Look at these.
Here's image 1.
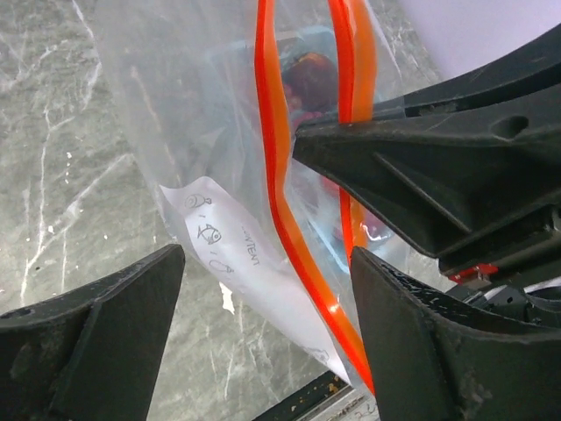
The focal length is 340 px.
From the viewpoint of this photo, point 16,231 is 0.32 meters away.
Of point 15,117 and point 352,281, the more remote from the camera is point 15,117.
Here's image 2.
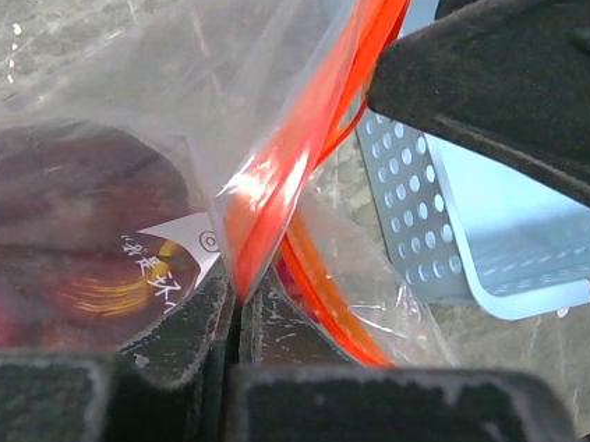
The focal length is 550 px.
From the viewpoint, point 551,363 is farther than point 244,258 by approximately 0.22 meters.
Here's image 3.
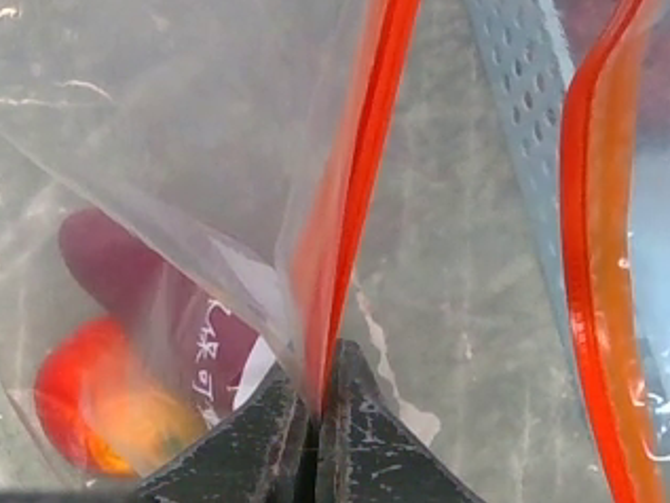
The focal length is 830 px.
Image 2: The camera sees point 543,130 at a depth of 0.09 meters.
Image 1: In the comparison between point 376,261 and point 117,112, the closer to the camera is point 376,261.
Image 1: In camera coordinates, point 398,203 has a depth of 0.15 meters.
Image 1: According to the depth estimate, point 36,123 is 0.36 meters from the camera.
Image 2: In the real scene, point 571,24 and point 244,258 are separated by 0.08 meters, point to point.
